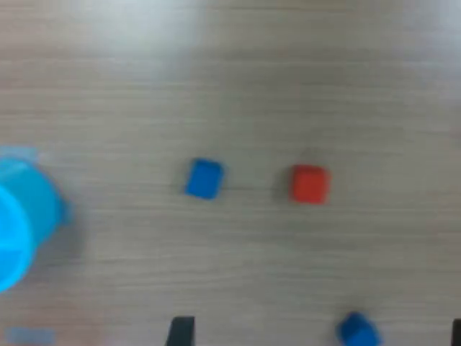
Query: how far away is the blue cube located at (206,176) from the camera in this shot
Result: 0.35 metres.
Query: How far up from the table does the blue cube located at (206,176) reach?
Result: 0.03 metres.
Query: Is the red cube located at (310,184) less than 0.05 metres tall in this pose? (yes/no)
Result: Yes.
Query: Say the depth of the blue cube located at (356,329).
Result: 0.39 metres.
